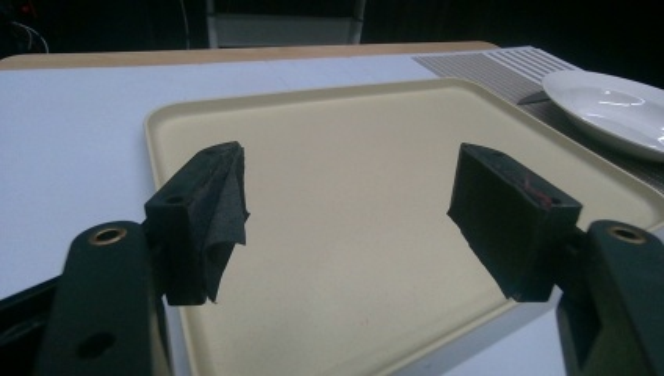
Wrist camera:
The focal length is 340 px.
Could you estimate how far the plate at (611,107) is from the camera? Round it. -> 43 centimeters
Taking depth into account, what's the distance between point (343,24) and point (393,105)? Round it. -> 146 centimeters
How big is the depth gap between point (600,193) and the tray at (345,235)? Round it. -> 7 centimeters
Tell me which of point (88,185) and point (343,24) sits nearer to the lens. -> Point (88,185)
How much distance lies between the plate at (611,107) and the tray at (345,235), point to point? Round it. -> 43 centimeters
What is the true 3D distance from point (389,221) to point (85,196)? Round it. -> 20 centimeters
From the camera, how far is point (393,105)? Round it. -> 38 centimeters
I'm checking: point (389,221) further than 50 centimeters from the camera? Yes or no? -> No
